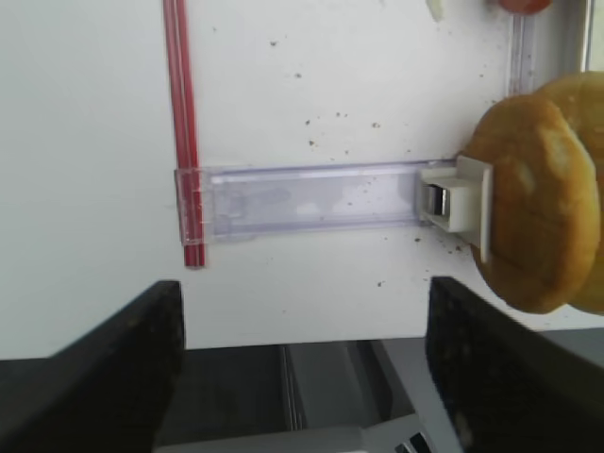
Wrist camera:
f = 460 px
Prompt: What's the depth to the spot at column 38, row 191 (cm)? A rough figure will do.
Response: It's about 23 cm away.

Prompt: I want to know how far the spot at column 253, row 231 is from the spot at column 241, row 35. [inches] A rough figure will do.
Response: I get 4 in.

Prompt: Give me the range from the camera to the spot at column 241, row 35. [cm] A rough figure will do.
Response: Approximately 22 cm.

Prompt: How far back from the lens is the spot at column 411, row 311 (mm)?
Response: The depth is 257 mm.

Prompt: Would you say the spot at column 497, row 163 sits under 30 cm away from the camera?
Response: yes

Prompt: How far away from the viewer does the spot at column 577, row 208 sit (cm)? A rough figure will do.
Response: Depth: 15 cm.

